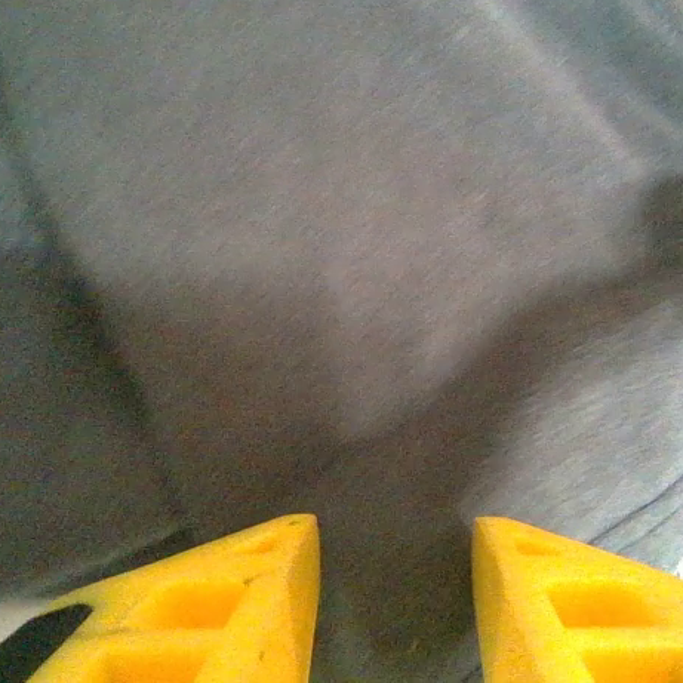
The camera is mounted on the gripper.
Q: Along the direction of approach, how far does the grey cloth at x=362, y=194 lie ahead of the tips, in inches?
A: about 2.1 in
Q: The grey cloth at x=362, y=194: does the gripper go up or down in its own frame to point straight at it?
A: up
